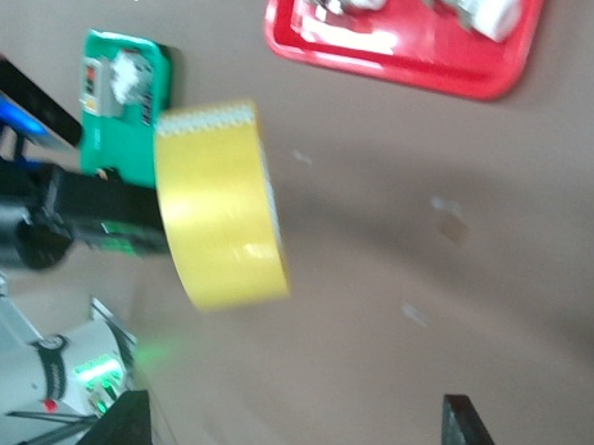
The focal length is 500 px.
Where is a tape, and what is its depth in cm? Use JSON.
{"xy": [216, 195], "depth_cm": 24.3}
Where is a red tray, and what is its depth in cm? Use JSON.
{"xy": [406, 42], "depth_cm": 51.9}
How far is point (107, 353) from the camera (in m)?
1.001
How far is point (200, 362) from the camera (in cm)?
84.9
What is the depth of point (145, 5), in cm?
82.1
